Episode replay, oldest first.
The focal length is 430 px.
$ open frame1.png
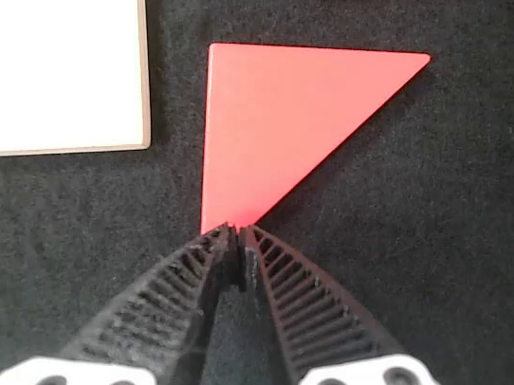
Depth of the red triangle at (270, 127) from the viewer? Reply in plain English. The depth at the red triangle at (270, 127) is 5.5 inches.
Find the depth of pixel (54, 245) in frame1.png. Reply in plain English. Pixel (54, 245) in frame1.png sits 5.6 inches from the camera.
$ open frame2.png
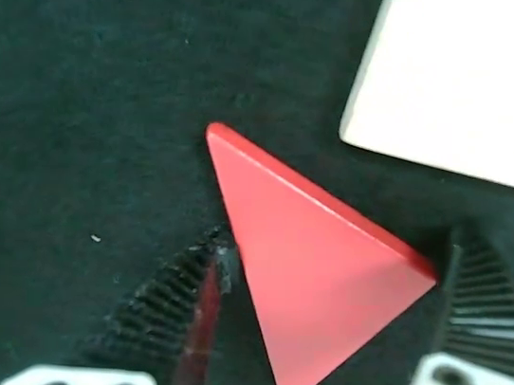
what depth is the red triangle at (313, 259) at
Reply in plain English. Along the camera's viewing axis, the red triangle at (313, 259) is 4.7 inches out.
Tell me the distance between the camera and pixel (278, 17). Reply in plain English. In this image, the depth of pixel (278, 17) is roughly 3.8 inches.
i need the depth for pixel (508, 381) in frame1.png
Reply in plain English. Relative to the camera, pixel (508, 381) in frame1.png sits at a depth of 5.7 inches.
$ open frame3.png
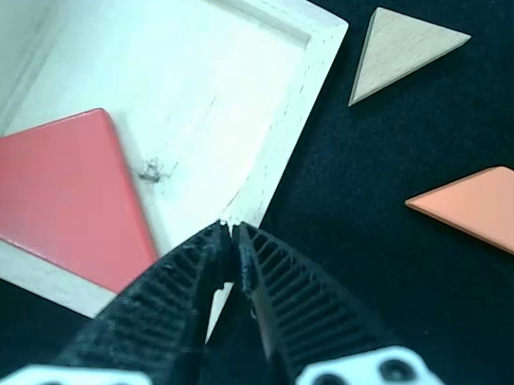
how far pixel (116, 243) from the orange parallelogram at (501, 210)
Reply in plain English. The real-world distance between pixel (116, 243) and the orange parallelogram at (501, 210) is approximately 5.2 inches.
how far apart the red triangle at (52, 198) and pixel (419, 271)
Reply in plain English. The distance of the red triangle at (52, 198) from pixel (419, 271) is about 5.1 inches.
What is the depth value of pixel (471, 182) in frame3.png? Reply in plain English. The distance between the camera and pixel (471, 182) in frame3.png comes out to 5.8 inches.
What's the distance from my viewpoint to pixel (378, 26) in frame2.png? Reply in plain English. The range from the camera to pixel (378, 26) in frame2.png is 3.8 inches.
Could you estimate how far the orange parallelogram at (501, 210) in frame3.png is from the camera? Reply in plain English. The camera is separated from the orange parallelogram at (501, 210) in frame3.png by 5.8 inches.
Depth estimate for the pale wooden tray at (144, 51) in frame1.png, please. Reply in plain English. The range from the camera to the pale wooden tray at (144, 51) in frame1.png is 5.6 inches.
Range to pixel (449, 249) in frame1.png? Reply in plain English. Seen from the camera, pixel (449, 249) in frame1.png lies at a depth of 5.7 inches.
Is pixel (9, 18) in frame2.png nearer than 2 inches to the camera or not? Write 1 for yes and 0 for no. 0
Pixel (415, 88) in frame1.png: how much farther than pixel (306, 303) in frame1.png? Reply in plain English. Behind pixel (306, 303) in frame1.png, at a greater camera distance, sits pixel (415, 88) in frame1.png, by 1.8 inches.
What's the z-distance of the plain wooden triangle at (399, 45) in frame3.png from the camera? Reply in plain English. The photo places the plain wooden triangle at (399, 45) in frame3.png at a depth of 5.8 inches.
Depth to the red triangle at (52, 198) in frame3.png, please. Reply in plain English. Looking through the camera, the red triangle at (52, 198) in frame3.png is about 5.7 inches away.
